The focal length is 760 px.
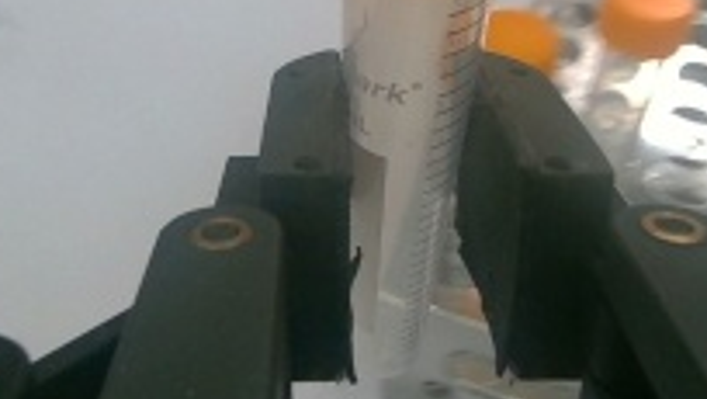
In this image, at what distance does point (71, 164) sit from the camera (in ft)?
1.08

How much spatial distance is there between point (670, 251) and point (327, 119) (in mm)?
35

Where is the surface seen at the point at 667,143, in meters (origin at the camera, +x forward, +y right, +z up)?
(0.214, 0.089, 0.016)

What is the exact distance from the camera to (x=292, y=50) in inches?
14.78

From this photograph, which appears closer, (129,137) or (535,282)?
(535,282)

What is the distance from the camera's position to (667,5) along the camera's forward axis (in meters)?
0.17

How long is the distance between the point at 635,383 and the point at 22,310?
25.5cm

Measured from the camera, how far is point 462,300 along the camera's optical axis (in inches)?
7.38

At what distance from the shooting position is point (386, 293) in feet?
0.36

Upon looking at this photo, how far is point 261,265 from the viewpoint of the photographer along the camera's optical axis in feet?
0.21

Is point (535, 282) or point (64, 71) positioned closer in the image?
point (535, 282)

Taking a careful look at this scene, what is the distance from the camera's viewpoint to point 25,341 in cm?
26.9

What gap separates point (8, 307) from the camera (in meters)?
0.28

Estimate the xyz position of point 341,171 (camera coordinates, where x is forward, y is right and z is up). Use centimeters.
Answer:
(6.9, -0.1, 0.3)

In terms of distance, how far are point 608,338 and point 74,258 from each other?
10.09 inches

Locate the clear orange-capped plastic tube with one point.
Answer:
(417, 36)

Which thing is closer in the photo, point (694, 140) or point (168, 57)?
point (694, 140)

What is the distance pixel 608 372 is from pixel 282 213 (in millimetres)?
35
